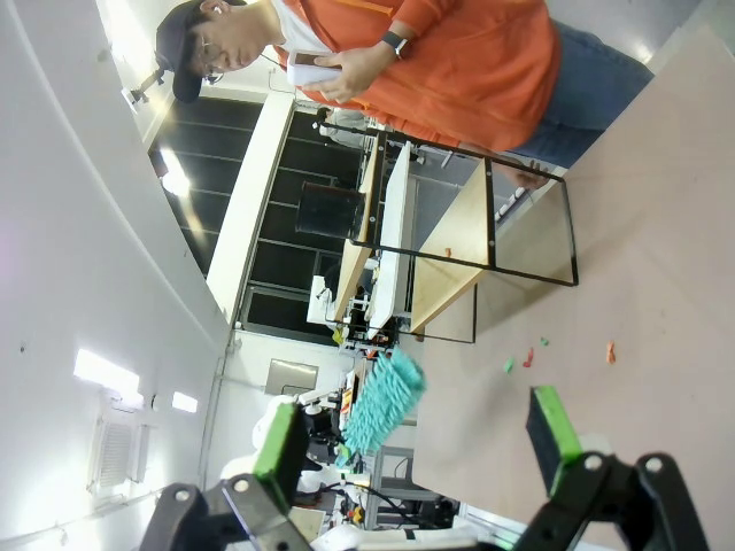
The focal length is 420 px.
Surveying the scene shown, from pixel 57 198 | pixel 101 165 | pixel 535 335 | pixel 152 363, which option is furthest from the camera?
pixel 152 363

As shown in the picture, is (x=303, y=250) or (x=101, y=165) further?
(x=303, y=250)

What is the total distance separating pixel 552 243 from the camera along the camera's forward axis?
69.5cm

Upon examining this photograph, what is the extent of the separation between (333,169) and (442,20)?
179.10 inches

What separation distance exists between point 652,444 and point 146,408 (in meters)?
3.552

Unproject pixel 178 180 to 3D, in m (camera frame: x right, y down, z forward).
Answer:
(-2.172, -1.291, 4.593)

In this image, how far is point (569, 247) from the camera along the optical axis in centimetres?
63.6

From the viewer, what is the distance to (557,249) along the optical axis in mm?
675

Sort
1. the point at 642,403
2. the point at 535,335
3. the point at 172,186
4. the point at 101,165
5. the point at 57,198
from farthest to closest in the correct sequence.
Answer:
the point at 172,186, the point at 101,165, the point at 57,198, the point at 535,335, the point at 642,403

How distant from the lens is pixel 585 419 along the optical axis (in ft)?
1.640

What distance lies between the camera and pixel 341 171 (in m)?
4.976

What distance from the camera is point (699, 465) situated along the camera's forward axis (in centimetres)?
27.5

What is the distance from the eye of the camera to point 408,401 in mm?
690

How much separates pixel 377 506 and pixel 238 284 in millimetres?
3196

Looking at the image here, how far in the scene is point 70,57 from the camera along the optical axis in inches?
57.98

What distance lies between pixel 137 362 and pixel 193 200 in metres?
2.317

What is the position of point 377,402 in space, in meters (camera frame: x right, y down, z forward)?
(0.031, 0.204, 0.731)

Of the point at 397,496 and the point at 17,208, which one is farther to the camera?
the point at 397,496

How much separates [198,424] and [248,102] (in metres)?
3.966

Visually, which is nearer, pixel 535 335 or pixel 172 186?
pixel 535 335

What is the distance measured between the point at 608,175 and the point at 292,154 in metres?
4.779

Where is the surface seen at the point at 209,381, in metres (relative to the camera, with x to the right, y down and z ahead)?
(-1.826, 1.132, 4.789)

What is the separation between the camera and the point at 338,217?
64.0cm
